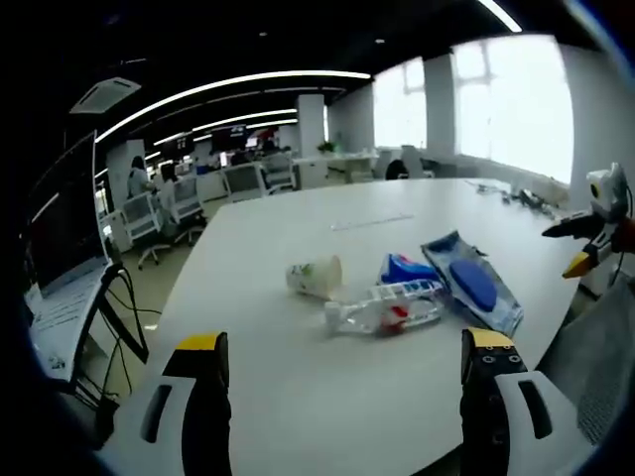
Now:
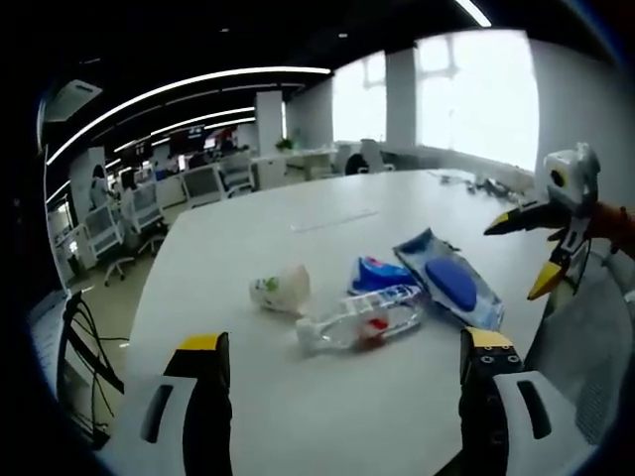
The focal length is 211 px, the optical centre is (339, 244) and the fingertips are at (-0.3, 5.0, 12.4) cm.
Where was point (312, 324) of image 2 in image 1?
[339, 306]
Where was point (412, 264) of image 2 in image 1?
[437, 262]
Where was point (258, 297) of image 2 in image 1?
[294, 282]
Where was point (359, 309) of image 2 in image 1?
[383, 296]
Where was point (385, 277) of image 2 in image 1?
[412, 273]
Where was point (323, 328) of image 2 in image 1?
[350, 313]
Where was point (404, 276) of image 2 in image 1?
[429, 273]
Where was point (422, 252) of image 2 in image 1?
[447, 252]
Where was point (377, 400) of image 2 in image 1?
[390, 381]
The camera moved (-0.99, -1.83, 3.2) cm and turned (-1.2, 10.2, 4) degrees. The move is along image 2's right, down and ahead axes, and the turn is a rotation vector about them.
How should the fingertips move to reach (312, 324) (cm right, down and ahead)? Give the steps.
Match in image 1: (339, 306)
Lens distortion: too large to triangulate
Depth by eye ~ 28.4 cm
Right of the camera ~ -3.8 cm
Down from the camera ~ 11.3 cm
Offset = (right, down, depth) - fingertips = (-3.8, 11.3, 28.4) - (-0.3, 5.0, 12.4) = (-3.5, 6.3, 16.0) cm
Is that point where the fingertips would close? no
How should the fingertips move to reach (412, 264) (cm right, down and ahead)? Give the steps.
Match in image 1: (437, 262)
Lens distortion: too large to triangulate
Depth by eye ~ 31.9 cm
Right of the camera ~ 11.5 cm
Down from the camera ~ 3.1 cm
Offset = (right, down, depth) - fingertips = (11.5, 3.1, 31.9) - (-0.3, 5.0, 12.4) = (11.8, -1.9, 19.5) cm
Is that point where the fingertips would close? no
